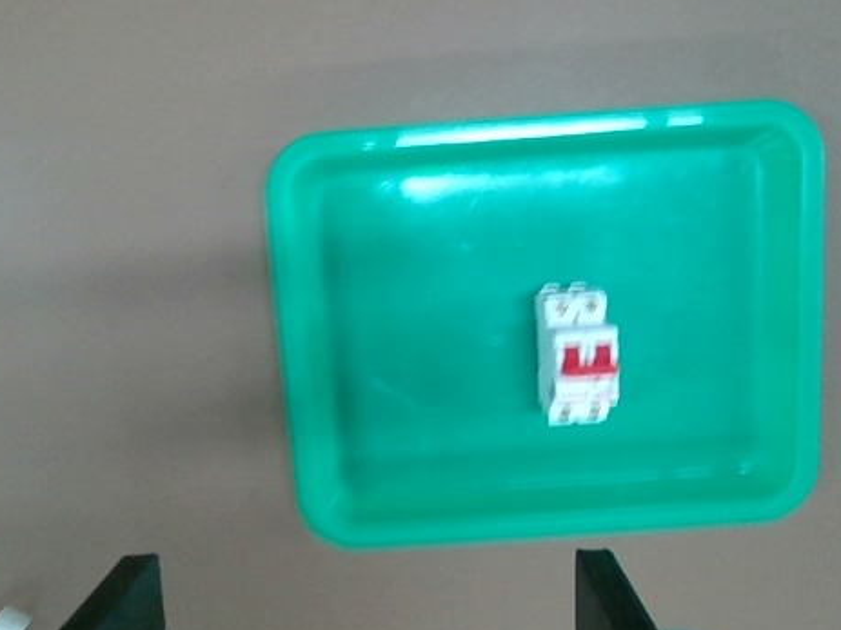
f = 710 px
Am I, at my fingertips, closer than 50 cm to the green tray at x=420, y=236? (Y/N)

Y.

